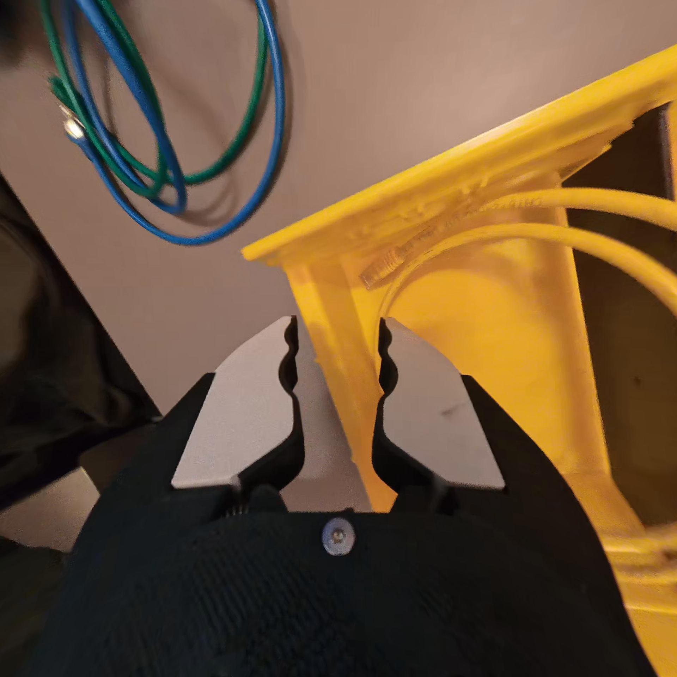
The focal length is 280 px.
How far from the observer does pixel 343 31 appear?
16.6 cm

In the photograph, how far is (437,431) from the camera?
0.07 m

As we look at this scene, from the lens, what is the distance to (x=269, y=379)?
9.0 cm

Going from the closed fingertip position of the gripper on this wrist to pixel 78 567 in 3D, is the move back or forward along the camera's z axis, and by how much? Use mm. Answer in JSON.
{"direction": "back", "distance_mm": 95}

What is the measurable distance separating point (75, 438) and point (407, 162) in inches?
22.68

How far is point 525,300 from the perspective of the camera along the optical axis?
175mm

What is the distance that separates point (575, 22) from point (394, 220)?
13.4 cm

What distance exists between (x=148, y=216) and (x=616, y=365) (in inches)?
13.72

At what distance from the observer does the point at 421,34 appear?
15.5cm

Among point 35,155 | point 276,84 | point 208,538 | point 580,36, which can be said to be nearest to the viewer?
point 208,538

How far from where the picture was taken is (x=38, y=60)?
240mm

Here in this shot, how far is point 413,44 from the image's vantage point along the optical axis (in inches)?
6.19

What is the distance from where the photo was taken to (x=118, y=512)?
57mm

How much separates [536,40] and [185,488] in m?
0.24

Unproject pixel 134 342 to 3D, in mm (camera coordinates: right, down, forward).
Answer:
(-223, 4, 310)

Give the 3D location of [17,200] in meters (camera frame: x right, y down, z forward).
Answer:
(-0.380, -0.164, 0.336)

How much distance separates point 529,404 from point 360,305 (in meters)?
0.13

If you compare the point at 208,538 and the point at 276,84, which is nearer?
the point at 208,538

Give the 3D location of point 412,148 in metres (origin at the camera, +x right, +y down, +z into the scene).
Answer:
(0.045, -0.115, 0.173)

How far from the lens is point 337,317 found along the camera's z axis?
185mm

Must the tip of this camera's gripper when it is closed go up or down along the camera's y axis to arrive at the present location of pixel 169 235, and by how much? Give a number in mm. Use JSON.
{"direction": "up", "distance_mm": 80}

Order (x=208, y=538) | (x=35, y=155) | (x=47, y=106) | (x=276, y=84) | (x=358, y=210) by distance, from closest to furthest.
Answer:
(x=208, y=538) < (x=358, y=210) < (x=276, y=84) < (x=47, y=106) < (x=35, y=155)

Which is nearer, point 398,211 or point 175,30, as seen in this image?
point 398,211

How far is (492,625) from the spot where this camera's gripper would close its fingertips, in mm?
117

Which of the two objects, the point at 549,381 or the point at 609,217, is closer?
the point at 609,217

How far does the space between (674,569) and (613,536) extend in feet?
0.06

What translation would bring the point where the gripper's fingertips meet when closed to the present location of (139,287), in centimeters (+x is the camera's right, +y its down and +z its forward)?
(-19.8, -4.3, 13.8)
